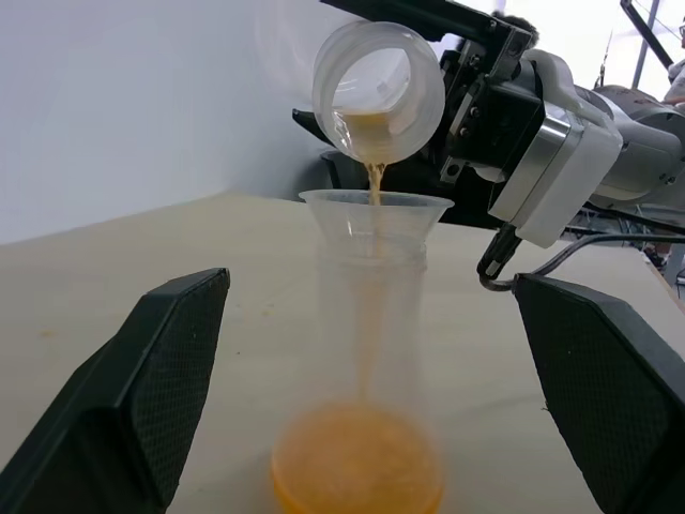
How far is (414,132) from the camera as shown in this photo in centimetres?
16.7

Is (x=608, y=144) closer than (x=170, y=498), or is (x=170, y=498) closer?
(x=170, y=498)

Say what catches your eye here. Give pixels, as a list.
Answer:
- bottle [366, 353]
- funnel [375, 214]

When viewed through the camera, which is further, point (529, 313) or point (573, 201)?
point (573, 201)

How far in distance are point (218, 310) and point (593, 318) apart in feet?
0.246

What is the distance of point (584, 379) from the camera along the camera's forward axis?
73 mm

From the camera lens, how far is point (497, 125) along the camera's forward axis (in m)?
0.160

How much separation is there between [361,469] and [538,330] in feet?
0.575

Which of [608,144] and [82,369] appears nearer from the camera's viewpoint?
[82,369]

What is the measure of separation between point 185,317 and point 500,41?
158mm

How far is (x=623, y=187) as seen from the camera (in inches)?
8.86

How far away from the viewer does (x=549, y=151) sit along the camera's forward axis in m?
0.146

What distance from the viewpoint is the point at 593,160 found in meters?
0.147

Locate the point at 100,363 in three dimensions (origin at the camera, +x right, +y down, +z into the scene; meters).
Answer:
(-0.035, 0.015, 0.061)

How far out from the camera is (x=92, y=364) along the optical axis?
6.1cm

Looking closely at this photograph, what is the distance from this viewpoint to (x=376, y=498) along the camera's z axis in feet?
0.701

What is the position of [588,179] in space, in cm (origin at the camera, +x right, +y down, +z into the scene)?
(8.8, -2.8, 15.0)

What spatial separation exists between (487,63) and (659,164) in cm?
12.5
